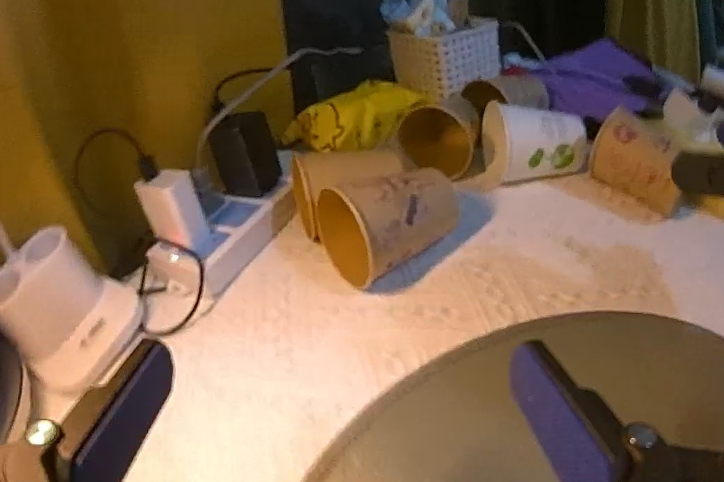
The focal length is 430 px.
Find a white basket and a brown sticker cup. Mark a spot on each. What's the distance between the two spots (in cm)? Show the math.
White basket: pixel (438, 65), depth ≈ 39.9 cm
Brown sticker cup: pixel (438, 134), depth ≈ 37.3 cm
Difference across the image ≈ 8.0 cm
Depth difference = 39.9 − 37.3 = 2.6 cm
Distance = √(difference across the image² + depth difference²) = √(8.0² + 2.6²) = 8.4 cm
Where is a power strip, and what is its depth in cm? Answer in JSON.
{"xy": [242, 225], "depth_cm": 33.1}
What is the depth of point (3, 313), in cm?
22.3
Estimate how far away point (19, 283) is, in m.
0.235
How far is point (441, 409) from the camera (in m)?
0.198
